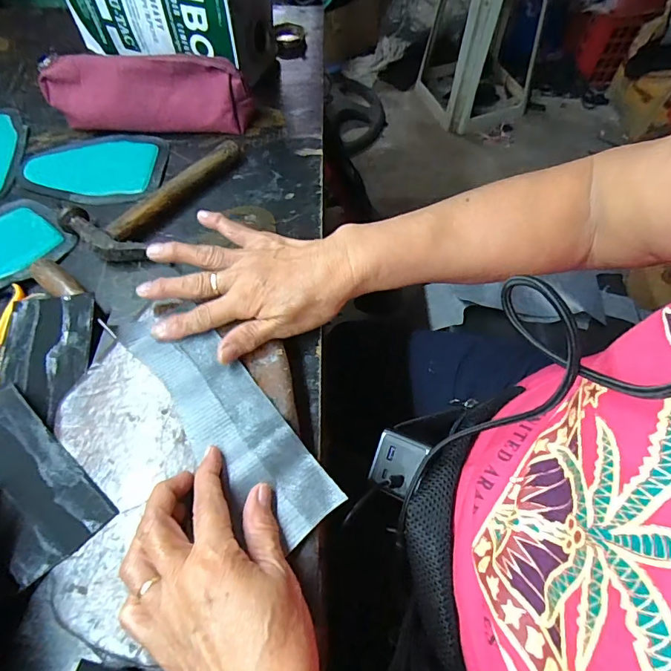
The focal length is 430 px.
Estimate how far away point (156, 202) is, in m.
0.43
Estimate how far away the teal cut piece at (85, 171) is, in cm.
48.3
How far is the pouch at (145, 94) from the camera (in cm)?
48.3
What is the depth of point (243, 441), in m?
0.31
